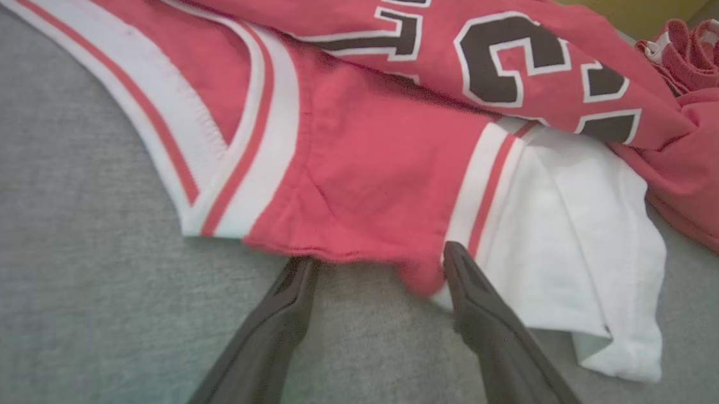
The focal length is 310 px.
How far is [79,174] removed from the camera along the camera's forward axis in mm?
87

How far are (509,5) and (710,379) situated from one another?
21.9 cm

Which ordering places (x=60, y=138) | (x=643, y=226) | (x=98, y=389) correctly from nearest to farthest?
(x=98, y=389) → (x=60, y=138) → (x=643, y=226)

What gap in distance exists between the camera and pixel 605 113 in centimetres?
13.3

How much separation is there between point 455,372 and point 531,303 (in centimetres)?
3.5

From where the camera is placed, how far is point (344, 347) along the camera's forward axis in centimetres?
8.8

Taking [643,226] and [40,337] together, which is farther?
[643,226]

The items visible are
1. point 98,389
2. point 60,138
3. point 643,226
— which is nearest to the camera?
point 98,389

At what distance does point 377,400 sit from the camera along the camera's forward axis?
0.278 feet

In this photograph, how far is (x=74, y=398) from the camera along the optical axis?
6.6cm

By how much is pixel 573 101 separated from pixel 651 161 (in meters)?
0.060

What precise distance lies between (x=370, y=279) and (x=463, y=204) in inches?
1.70

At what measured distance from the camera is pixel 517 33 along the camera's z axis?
0.436 feet

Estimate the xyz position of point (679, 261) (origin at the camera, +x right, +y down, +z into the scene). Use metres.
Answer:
(0.188, 0.035, 0.164)

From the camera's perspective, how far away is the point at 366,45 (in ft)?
0.410

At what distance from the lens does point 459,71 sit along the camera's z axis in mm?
126

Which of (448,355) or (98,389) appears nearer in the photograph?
(98,389)

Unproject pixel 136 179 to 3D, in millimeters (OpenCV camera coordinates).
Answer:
(-63, -6, 91)

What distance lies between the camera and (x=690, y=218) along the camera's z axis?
0.510 ft

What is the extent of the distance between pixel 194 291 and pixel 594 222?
147 millimetres

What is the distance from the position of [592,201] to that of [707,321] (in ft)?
0.415

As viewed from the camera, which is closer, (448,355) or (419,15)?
(448,355)

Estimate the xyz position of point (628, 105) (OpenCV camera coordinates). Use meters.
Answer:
(0.119, -0.043, 0.131)
